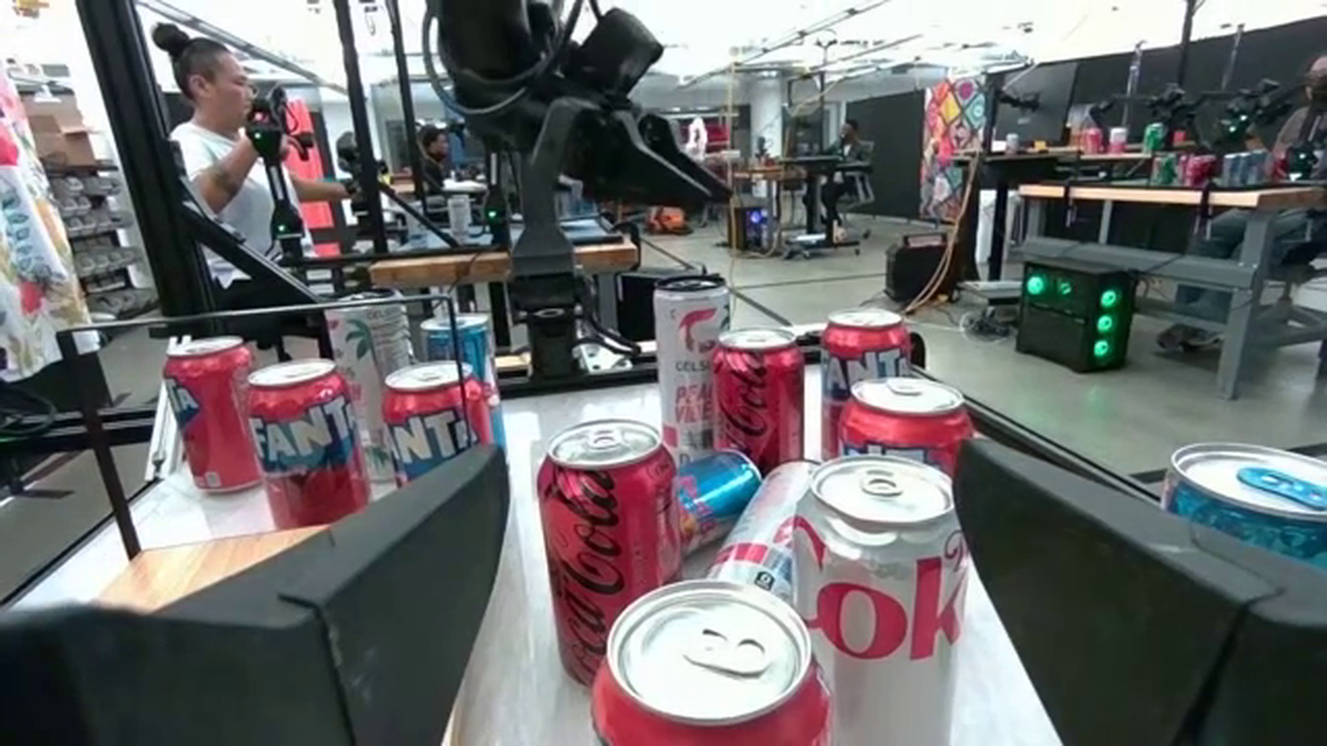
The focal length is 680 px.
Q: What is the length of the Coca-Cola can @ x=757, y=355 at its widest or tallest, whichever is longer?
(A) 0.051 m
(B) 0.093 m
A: B
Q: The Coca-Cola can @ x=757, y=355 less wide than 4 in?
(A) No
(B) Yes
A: B
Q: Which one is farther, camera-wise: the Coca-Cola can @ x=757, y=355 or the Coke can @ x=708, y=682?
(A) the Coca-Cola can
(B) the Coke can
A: A
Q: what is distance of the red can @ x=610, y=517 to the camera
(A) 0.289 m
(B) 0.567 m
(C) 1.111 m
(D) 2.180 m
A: A
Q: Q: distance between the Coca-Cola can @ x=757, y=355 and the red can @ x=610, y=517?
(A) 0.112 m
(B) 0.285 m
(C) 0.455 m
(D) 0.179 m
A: D
